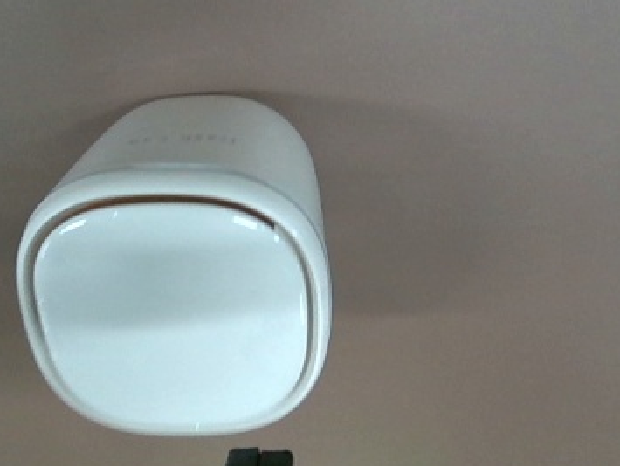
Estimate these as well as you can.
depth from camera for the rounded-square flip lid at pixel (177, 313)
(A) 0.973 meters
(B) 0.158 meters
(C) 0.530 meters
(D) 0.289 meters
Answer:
(D)
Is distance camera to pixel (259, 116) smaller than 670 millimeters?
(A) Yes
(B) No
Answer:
(A)
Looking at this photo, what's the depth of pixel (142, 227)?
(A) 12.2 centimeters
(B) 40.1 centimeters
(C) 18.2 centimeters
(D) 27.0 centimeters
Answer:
(D)
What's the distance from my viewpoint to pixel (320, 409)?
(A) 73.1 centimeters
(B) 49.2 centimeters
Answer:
(B)
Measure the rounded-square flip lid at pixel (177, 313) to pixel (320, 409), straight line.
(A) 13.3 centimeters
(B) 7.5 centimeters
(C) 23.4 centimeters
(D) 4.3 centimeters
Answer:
(C)
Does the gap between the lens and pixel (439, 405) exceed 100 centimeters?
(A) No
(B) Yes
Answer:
(A)
